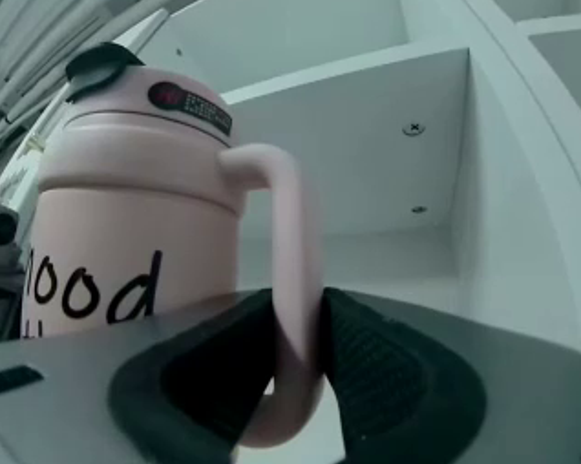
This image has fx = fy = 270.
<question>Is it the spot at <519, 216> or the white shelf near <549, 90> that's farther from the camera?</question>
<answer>That would be the spot at <519, 216>.</answer>
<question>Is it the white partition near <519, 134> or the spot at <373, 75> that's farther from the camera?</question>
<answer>That would be the spot at <373, 75>.</answer>
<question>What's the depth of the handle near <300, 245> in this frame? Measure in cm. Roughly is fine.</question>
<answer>Looks like 10 cm.</answer>
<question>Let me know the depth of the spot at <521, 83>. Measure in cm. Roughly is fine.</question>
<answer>8 cm.</answer>
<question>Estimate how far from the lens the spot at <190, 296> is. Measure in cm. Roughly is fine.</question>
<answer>10 cm, roughly.</answer>
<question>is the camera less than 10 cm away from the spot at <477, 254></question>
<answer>No</answer>
